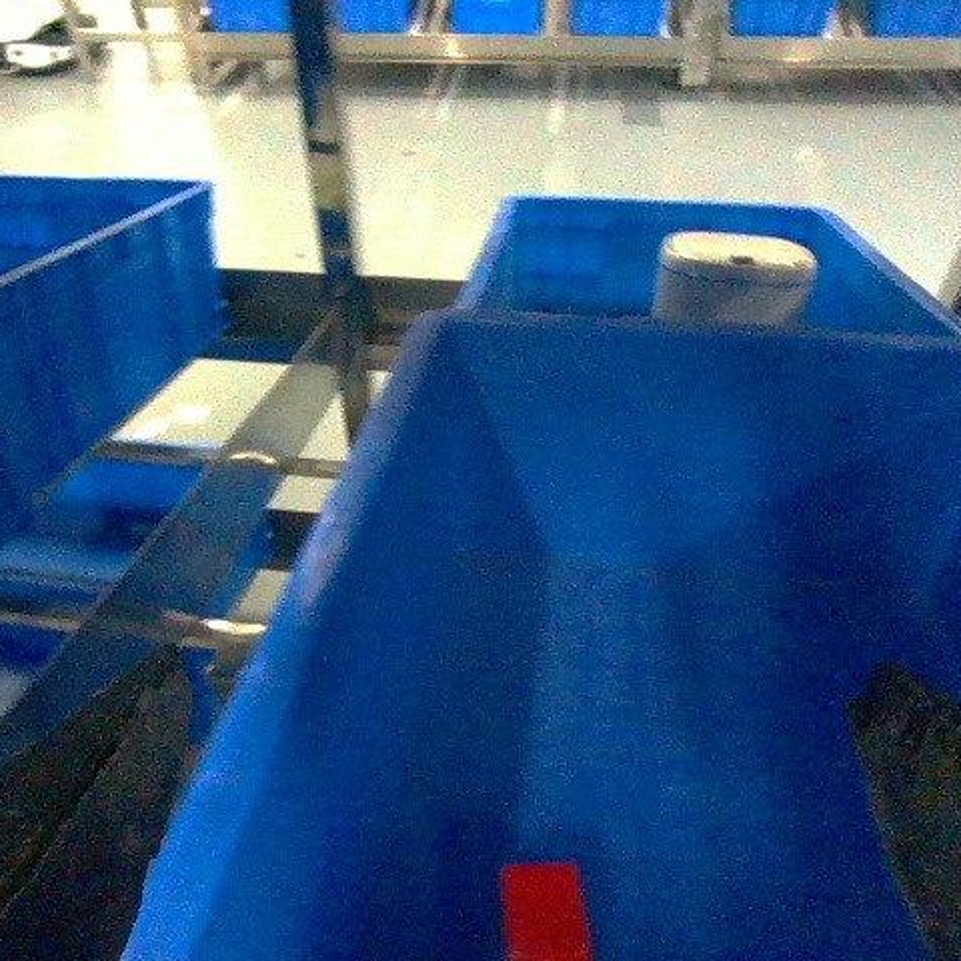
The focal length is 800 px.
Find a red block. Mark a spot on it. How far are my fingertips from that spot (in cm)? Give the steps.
Where the fingertips would meet: pixel (518, 679), depth ≈ 10.1 cm
Red block: pixel (549, 911), depth ≈ 30.9 cm
Forward = object depth − fingertip depth = 30.9 − 10.1 = 20.8 cm
Right of the fingertips ≈ 3.1 cm
Down from the fingertips ≈ 13.8 cm
Distance = √(forward² + right² + down²) = √(20.8² + 3.1² + 13.8²) = 25.2 cm
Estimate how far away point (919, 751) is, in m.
0.086
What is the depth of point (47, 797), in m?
0.071
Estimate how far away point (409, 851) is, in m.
0.379
